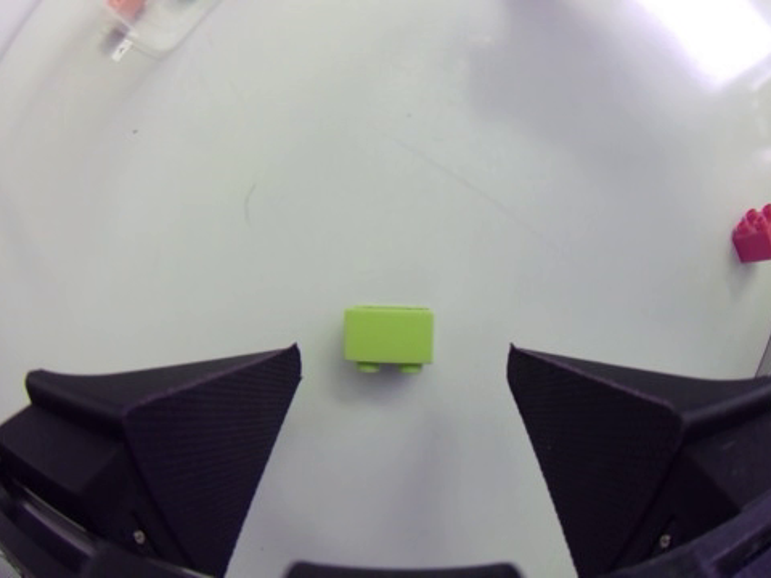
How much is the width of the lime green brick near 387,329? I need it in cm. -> About 2.0 cm.
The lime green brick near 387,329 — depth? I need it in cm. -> It's 12.7 cm away.
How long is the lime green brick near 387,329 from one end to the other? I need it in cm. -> Somewhere around 3.1 cm.
